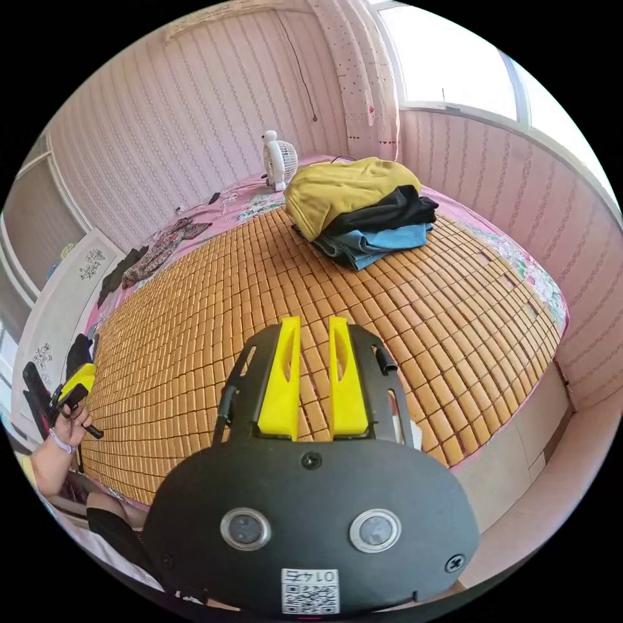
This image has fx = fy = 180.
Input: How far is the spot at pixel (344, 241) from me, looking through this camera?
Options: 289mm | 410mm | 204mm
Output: 289mm
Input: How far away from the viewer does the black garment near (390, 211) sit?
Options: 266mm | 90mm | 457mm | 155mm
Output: 266mm
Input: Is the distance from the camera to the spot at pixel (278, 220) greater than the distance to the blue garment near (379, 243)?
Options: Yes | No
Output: Yes
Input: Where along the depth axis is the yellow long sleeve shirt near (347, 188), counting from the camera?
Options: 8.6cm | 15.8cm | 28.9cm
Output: 28.9cm
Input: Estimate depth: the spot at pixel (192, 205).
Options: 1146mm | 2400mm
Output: 1146mm
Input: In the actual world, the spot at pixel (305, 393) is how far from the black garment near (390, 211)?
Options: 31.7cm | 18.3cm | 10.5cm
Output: 31.7cm
